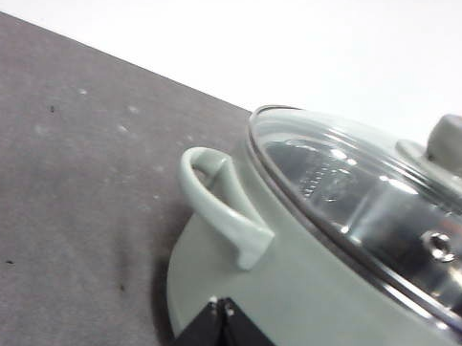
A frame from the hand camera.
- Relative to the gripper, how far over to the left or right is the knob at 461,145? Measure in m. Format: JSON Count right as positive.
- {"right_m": 0.131}
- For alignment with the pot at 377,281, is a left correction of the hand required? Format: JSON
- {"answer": false}
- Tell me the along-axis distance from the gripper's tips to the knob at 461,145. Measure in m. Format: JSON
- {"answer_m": 0.124}
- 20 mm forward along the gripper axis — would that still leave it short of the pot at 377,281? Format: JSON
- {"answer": true}
